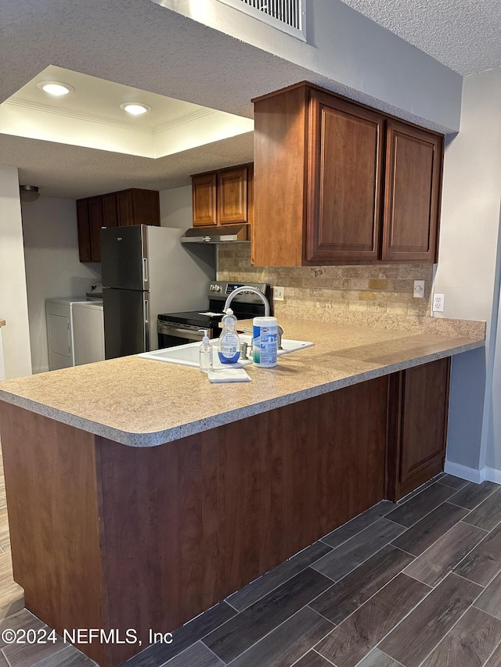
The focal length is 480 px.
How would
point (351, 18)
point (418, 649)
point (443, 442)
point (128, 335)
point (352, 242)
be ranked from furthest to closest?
point (128, 335) > point (443, 442) > point (352, 242) > point (351, 18) > point (418, 649)

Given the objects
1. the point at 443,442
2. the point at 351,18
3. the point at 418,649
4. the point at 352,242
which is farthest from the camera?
the point at 443,442

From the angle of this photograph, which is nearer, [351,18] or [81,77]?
[351,18]

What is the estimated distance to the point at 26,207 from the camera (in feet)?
17.4

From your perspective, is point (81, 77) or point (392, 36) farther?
point (81, 77)

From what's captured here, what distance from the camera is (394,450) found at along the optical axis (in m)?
2.51

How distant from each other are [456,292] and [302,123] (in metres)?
1.38

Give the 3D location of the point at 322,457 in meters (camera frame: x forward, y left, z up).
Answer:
(2.17, -0.32, -0.56)

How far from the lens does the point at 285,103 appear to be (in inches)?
79.7

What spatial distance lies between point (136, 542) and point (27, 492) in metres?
0.48

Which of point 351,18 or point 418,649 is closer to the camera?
point 418,649

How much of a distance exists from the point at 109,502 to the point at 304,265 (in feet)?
4.00

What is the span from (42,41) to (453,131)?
209cm

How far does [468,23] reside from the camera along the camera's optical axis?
1973 mm

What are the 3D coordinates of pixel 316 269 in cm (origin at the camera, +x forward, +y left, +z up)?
(338, -46, 45)

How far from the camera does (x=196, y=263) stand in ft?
13.6

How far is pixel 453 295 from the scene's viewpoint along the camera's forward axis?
9.04 feet

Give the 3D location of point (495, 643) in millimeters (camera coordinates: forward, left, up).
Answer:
(1612, -820, -1039)

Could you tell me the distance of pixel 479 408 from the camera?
275 centimetres

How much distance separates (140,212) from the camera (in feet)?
15.6

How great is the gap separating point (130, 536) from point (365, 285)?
2.17 m

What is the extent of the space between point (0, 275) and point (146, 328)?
4.30 ft

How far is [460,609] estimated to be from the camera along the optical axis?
1.77 m
